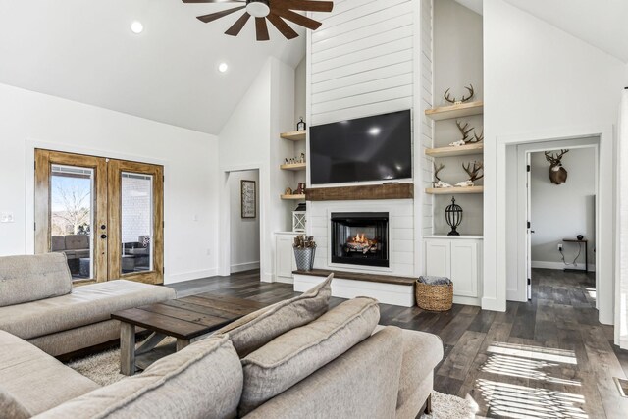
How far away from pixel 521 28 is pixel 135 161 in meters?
5.70

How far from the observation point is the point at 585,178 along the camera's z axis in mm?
7059

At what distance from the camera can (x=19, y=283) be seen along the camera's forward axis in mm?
2977

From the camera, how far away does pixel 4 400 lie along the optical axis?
87 cm

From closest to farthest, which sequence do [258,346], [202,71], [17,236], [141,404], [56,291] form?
1. [141,404]
2. [258,346]
3. [56,291]
4. [17,236]
5. [202,71]

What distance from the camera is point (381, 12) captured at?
527 centimetres

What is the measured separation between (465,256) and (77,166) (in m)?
5.43

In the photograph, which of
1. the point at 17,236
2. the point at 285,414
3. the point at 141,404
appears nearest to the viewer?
the point at 141,404

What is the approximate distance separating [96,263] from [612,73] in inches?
271

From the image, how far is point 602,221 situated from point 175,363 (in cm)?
458

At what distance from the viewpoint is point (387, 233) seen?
5.20 m

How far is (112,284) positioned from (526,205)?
4947 millimetres

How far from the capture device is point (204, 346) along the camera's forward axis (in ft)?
3.07

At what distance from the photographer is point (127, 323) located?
102 inches

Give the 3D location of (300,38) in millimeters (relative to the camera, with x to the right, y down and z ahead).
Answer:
(-240, -3089, 6621)

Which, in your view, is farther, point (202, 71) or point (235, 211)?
point (235, 211)

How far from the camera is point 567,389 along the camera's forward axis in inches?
97.8

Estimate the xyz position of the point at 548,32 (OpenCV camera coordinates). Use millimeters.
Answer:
(2703, -2040, 4227)

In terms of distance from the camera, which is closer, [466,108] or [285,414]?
[285,414]

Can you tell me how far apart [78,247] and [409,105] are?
506 centimetres

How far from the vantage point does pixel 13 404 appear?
34.5 inches

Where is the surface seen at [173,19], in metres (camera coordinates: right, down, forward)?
(-1.94, -2.62, 5.04)

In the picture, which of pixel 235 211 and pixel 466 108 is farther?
pixel 235 211
